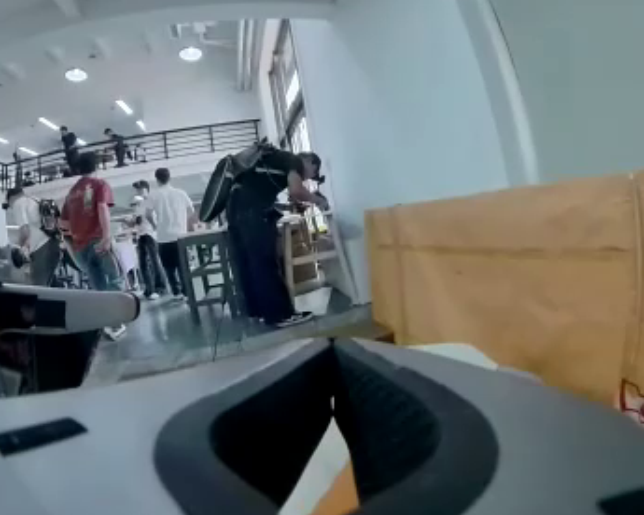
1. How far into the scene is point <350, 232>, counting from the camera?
Approximately 2.54 m.
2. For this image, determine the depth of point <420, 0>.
Approximately 0.94 m.
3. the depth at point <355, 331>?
Approximately 1.93 m.
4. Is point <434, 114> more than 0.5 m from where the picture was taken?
Yes.
